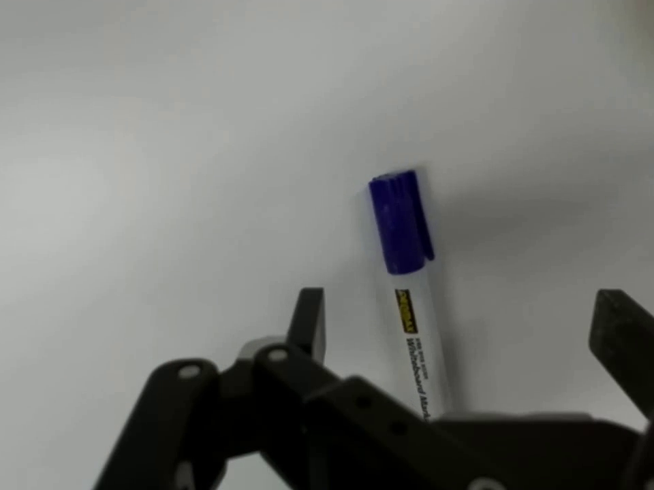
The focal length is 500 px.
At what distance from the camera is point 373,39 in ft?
0.61

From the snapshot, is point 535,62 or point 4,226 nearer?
point 535,62

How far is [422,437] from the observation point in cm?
8.1

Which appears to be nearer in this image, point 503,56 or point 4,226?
point 503,56

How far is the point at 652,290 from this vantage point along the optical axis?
201 mm

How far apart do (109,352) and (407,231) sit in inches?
5.65

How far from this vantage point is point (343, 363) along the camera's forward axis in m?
0.22

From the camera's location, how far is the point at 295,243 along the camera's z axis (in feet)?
0.69

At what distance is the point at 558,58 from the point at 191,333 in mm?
187

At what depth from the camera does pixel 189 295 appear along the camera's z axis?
0.22m

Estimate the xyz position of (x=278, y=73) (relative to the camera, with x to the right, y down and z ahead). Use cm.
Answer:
(-1.8, -6.5, 19.1)

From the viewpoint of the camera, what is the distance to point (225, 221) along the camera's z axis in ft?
0.69

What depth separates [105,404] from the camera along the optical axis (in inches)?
9.38

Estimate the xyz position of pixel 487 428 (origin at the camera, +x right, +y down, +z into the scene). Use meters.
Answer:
(0.030, 0.035, 0.092)

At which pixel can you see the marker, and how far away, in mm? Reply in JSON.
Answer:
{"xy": [399, 224], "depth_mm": 188}

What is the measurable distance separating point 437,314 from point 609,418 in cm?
9.6

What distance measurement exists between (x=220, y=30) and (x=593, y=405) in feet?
0.73
